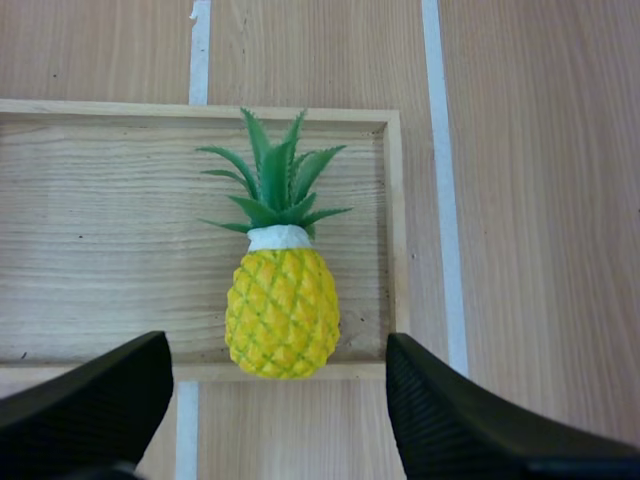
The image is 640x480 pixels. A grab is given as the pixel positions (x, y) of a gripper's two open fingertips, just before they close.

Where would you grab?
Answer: [[201, 242], [363, 271]]

